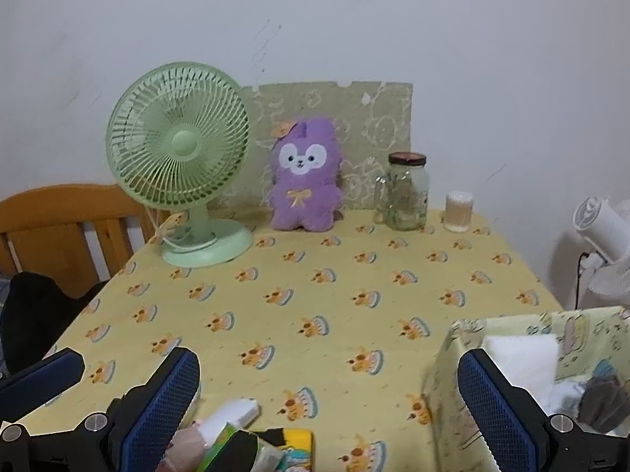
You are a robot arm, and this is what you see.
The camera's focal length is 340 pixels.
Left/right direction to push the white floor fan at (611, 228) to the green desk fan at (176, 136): left.
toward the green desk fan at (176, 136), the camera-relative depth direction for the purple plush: closer
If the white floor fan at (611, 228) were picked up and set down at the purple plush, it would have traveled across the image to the left.
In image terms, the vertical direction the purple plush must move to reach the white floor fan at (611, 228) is down.
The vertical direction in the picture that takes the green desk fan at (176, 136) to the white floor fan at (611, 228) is down.
